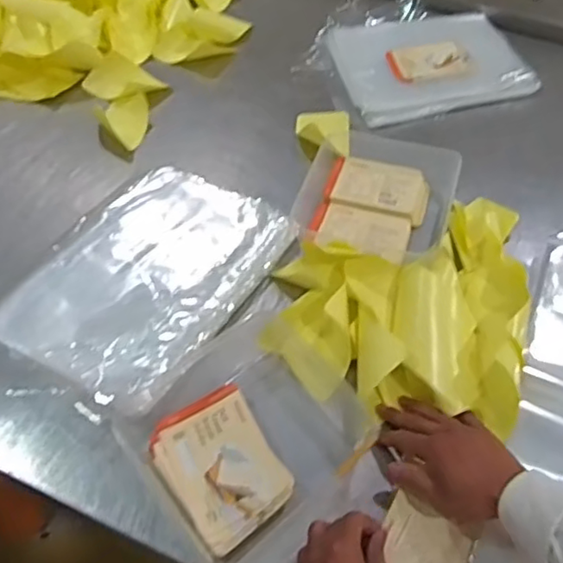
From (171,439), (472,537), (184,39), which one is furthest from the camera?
(184,39)

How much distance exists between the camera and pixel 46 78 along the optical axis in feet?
3.46

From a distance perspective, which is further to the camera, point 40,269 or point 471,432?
point 40,269

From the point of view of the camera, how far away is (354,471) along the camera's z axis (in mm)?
646

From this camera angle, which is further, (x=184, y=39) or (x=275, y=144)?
(x=184, y=39)

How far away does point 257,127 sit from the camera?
972mm

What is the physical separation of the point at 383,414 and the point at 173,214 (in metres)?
0.38

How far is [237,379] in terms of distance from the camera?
0.71 m

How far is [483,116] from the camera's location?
941 millimetres

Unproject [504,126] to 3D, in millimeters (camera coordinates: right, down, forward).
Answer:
(366, -253, 940)

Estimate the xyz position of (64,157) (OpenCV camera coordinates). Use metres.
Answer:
(-0.321, -0.190, 0.962)

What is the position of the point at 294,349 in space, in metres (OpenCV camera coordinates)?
(0.017, 0.073, 0.703)

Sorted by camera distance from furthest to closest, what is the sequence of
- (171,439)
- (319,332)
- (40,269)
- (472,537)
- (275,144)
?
(275,144)
(40,269)
(319,332)
(171,439)
(472,537)

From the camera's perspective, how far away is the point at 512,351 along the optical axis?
648 mm

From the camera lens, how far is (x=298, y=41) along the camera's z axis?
1.11m

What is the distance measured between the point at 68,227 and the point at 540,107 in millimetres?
749

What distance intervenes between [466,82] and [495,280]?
1.364 ft

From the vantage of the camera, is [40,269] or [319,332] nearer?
[319,332]

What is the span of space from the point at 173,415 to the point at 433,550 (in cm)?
28.8

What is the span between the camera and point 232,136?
0.96 meters

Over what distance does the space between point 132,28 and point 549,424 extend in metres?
0.99

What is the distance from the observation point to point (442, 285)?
71.8 cm

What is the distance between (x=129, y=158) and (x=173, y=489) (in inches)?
19.92
